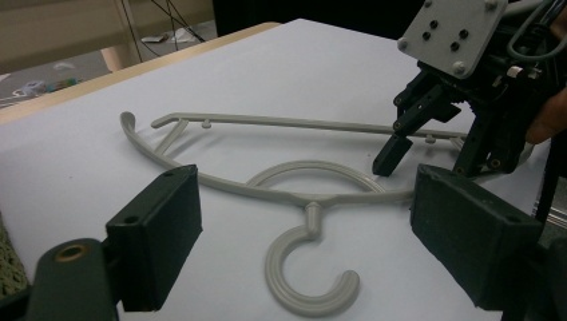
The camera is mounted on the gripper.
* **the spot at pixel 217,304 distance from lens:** 0.185 m.
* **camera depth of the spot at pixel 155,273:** 0.069 m.
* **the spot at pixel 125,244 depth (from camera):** 0.066 m.
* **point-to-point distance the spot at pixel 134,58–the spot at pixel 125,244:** 1.733 m.
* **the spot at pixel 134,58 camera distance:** 1.523 m.
